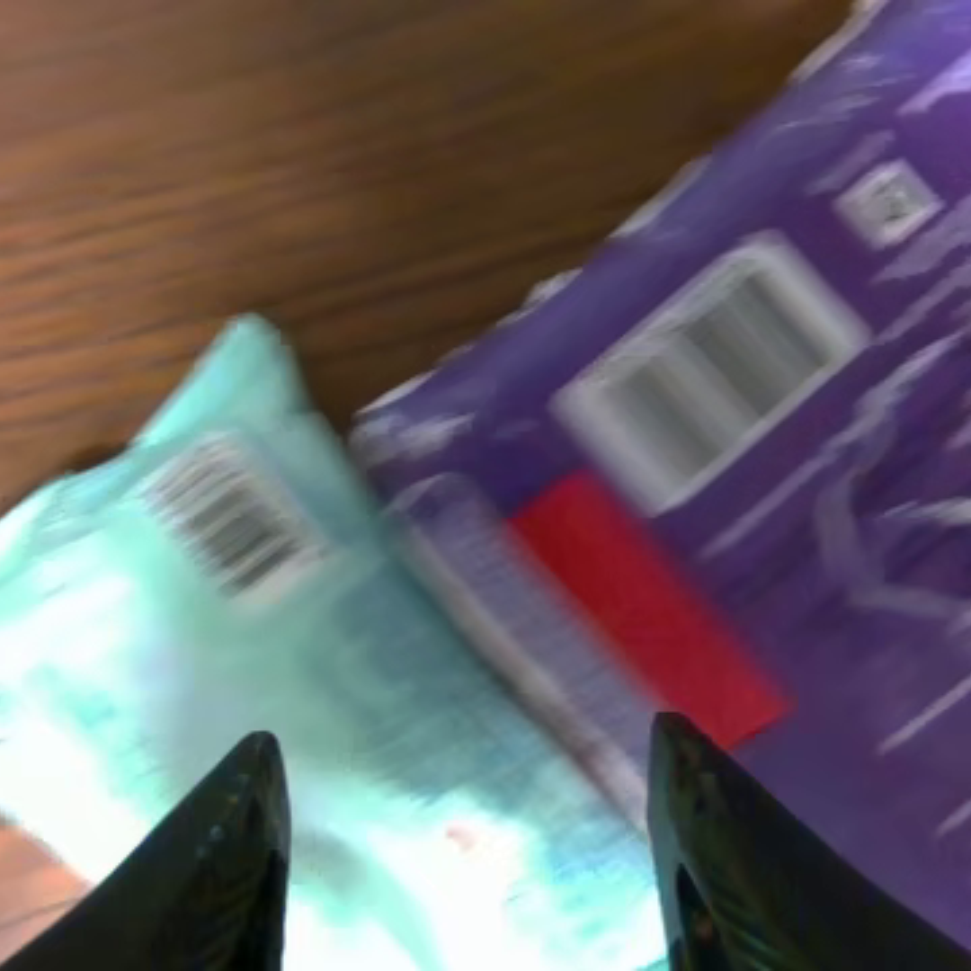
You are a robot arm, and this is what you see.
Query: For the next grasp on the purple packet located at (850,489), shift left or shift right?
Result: right
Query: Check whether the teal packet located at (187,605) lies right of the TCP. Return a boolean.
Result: false
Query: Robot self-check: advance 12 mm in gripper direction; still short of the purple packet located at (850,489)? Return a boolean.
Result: true
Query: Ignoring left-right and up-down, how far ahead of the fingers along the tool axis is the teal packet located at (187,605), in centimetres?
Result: 3.8 cm
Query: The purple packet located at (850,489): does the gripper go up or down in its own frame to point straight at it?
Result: up
